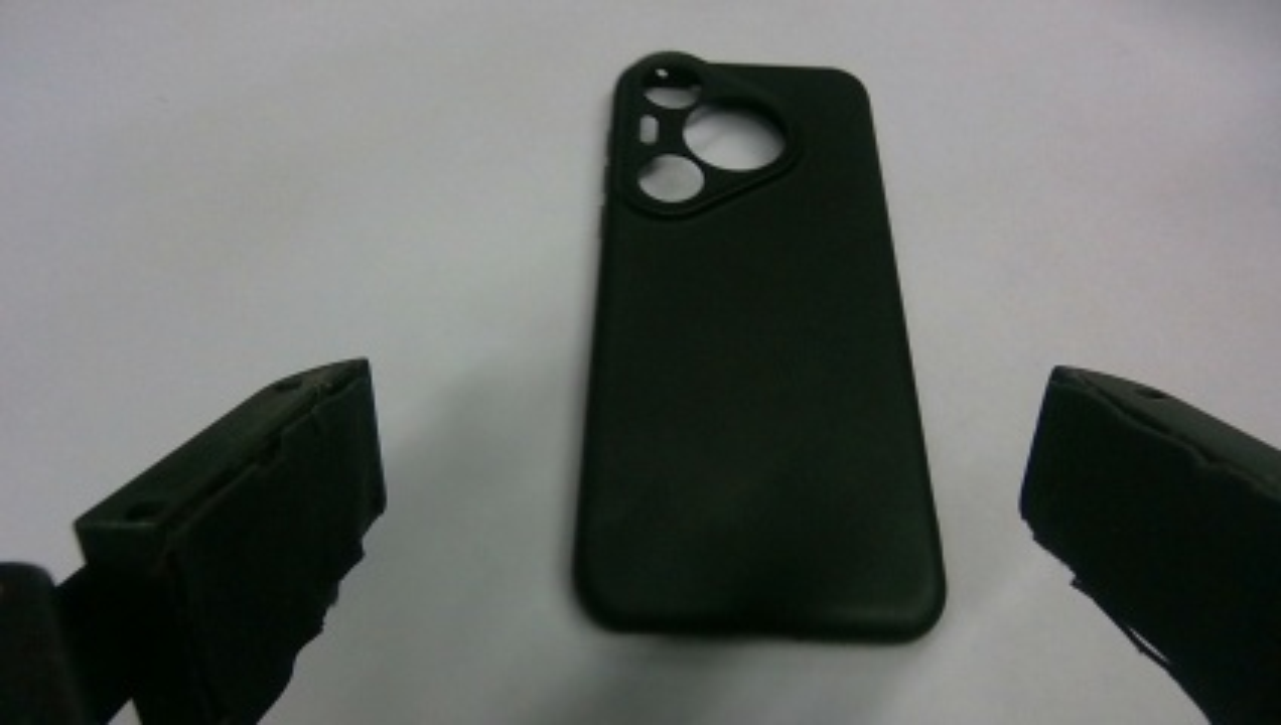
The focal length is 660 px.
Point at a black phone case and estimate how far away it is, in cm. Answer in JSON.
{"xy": [759, 527], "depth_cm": 13.6}
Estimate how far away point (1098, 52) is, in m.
0.218
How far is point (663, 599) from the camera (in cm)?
13.0
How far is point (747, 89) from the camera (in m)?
0.192
